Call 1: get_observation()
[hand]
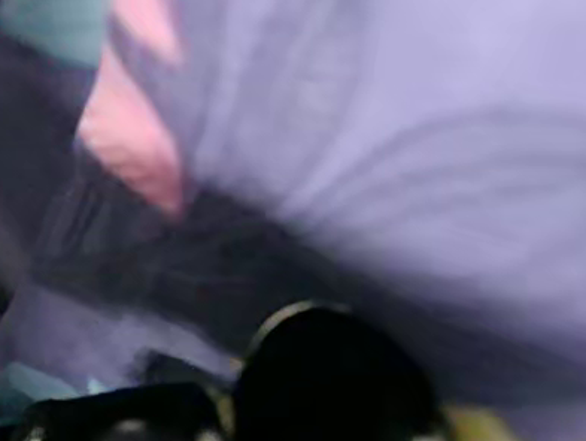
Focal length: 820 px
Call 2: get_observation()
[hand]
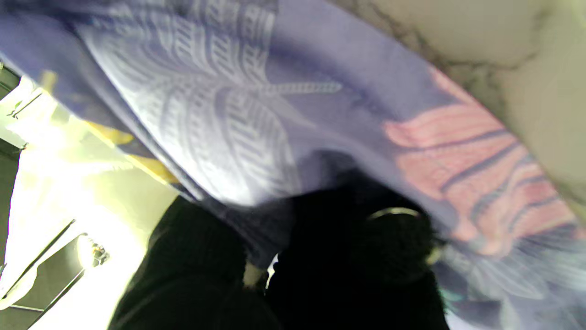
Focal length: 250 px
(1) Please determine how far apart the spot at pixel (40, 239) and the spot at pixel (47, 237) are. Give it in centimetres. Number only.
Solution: 4.9
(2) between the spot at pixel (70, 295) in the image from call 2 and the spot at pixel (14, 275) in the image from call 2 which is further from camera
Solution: spot at pixel (14, 275) in the image from call 2
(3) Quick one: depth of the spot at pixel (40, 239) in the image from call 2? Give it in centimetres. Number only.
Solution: 113.2
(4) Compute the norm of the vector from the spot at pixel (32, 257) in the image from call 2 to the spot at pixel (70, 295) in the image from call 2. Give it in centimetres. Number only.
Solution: 53.6
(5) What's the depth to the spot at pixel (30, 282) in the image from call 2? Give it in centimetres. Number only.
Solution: 105.3
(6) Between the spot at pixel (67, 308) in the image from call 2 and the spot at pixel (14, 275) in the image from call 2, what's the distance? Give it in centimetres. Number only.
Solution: 60.4
